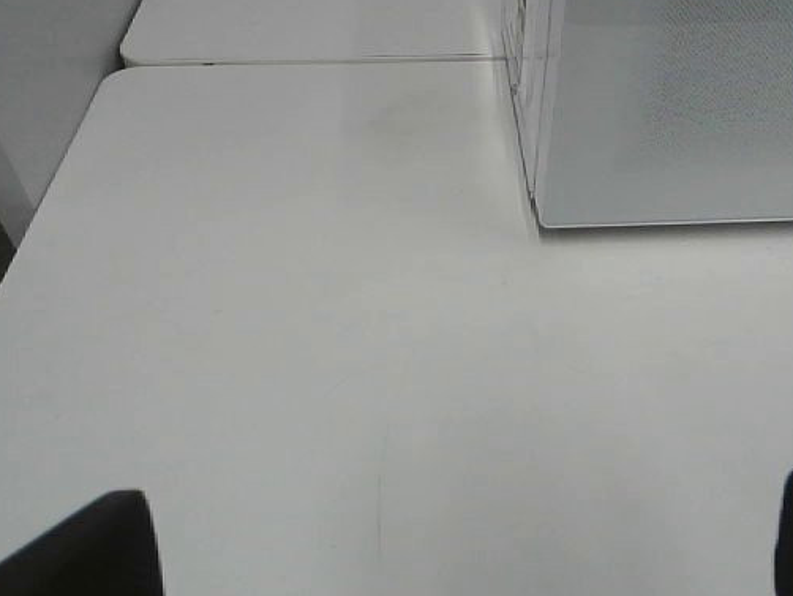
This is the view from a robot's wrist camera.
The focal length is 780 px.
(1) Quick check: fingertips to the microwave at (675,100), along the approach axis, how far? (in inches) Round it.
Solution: approximately 14 in
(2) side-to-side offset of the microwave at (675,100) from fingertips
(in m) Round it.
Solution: right by 0.13 m
